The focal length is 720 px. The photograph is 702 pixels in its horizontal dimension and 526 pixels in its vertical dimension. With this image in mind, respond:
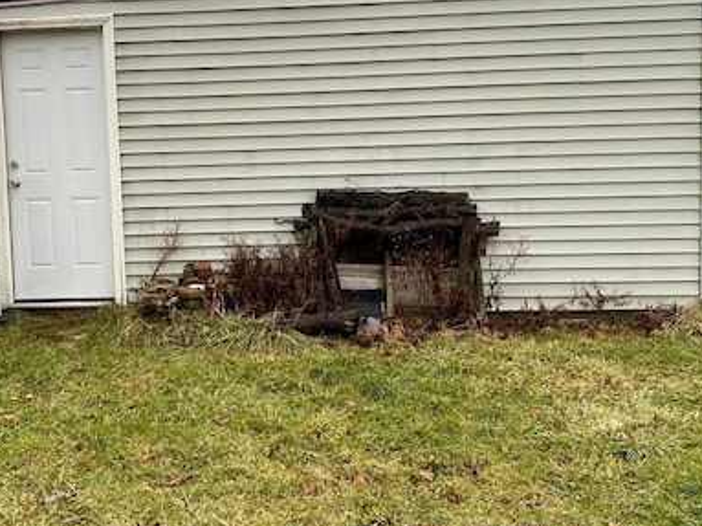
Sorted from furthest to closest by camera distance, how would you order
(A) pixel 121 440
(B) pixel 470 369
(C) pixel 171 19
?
(C) pixel 171 19, (B) pixel 470 369, (A) pixel 121 440

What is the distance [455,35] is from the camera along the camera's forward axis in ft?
17.4

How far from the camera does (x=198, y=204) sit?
17.6 ft

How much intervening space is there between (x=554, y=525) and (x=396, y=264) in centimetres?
273

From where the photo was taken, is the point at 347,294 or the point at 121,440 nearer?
the point at 121,440

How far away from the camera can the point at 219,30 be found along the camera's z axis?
5.18m

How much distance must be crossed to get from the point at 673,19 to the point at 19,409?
5.00 m

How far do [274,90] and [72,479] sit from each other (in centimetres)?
331

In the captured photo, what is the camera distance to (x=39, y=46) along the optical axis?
515cm

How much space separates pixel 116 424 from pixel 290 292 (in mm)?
1958

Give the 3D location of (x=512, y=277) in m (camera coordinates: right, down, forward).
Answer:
(1.18, 0.10, 5.56)

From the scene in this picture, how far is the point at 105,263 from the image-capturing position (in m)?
5.41

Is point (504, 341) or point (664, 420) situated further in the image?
point (504, 341)

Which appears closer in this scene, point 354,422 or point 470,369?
point 354,422

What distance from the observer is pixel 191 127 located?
5266mm

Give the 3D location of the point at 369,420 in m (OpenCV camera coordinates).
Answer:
(0.08, 0.76, 3.56)

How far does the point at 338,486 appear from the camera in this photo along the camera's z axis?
2880 mm

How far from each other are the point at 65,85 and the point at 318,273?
2406 mm

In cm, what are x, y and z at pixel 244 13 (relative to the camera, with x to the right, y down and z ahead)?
(-78, -184, 517)

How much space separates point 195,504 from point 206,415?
3.02 feet

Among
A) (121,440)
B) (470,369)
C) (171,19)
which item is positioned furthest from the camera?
(171,19)

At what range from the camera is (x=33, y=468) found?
2.90m

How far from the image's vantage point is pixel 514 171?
546 cm
